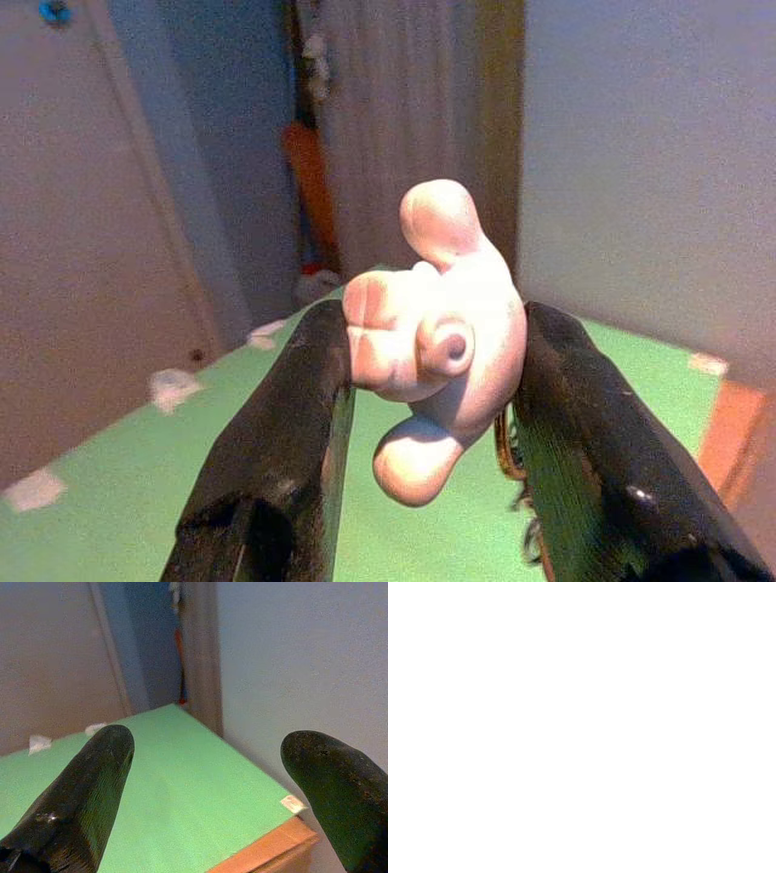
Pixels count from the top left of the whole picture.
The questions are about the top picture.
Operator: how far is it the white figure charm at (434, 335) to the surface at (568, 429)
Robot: 25 mm
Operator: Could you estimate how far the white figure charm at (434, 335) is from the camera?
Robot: 81 mm
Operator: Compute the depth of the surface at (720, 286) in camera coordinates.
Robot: 466 mm
